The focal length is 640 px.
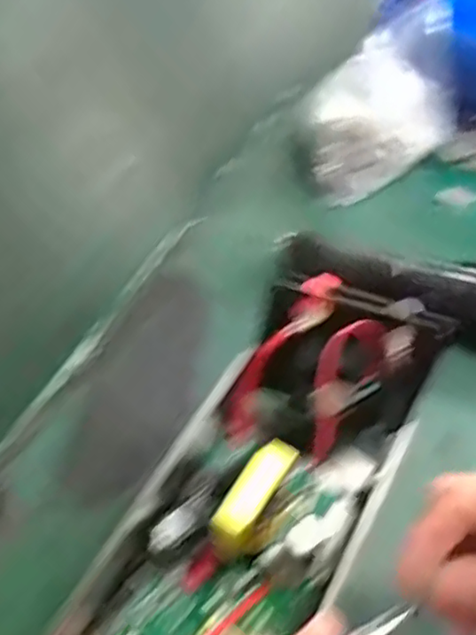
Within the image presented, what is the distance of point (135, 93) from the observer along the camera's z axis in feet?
3.991

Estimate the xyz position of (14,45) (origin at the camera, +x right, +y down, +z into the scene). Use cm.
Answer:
(-39.8, -48.5, 115.8)

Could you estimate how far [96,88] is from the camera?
1.207 meters

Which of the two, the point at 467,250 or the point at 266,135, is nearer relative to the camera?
the point at 467,250

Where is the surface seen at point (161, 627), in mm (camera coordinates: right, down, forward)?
(-37, 151, 312)

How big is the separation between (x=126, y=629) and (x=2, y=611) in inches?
3.00

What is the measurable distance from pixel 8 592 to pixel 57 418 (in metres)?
0.096

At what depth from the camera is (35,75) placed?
3.920 ft

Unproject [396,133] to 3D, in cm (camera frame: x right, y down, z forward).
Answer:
(13.2, -15.3, 53.1)

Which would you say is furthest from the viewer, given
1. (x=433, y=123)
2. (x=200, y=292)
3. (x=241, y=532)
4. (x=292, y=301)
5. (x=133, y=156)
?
(x=133, y=156)

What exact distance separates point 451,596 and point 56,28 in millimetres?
1157

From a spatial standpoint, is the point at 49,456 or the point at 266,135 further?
the point at 266,135

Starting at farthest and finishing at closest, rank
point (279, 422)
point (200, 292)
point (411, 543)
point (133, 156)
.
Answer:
point (133, 156)
point (200, 292)
point (279, 422)
point (411, 543)

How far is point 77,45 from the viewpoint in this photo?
1161mm

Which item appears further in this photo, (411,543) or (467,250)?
(467,250)

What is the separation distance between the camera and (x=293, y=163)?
1.816 feet

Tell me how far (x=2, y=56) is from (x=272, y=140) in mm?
825

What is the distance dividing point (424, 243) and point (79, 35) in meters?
0.892

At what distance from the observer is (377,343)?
33.0 centimetres

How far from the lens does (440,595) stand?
248 millimetres

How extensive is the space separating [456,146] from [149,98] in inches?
31.95

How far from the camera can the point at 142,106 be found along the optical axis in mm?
1226

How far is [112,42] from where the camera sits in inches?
45.64
